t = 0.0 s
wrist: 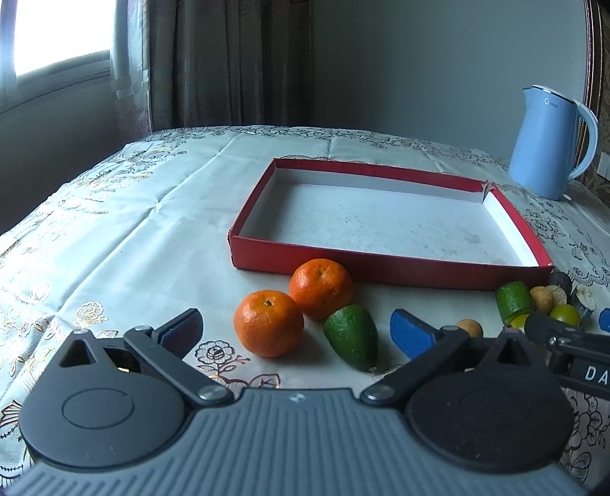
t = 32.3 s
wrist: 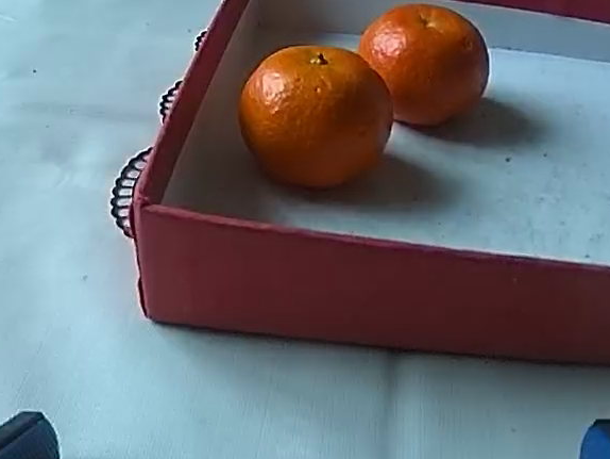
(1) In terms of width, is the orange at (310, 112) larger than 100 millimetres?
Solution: Nope
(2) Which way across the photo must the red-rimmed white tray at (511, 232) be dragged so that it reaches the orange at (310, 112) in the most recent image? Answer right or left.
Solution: Left
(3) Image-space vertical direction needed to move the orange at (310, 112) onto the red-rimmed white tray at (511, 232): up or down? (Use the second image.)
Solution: Down
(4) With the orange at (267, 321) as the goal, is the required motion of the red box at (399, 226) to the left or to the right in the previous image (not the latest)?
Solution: Left
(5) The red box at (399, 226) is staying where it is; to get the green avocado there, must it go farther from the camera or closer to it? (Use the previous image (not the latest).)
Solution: Farther
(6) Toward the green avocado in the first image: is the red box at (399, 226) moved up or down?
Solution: Down
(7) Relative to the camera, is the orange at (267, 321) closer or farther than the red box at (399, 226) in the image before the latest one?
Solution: Closer
